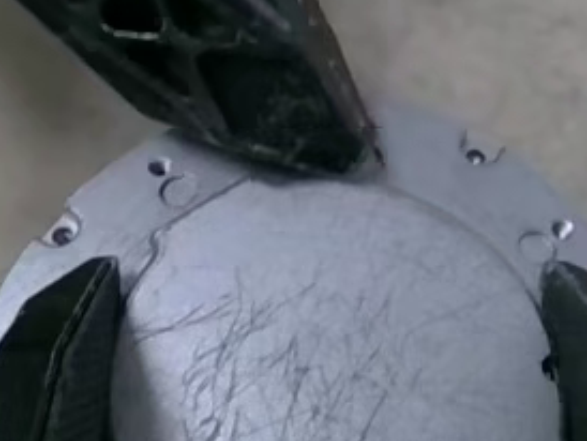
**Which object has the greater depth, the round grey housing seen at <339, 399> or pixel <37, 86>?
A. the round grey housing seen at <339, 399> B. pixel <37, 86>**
B.

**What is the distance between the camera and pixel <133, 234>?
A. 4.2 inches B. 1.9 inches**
A.

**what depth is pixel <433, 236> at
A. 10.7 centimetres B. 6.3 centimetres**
A.

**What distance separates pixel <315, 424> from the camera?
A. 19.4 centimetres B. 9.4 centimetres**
B.

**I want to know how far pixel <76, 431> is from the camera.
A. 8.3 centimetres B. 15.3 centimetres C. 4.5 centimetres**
A.

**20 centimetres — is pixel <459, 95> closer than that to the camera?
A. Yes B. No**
A.

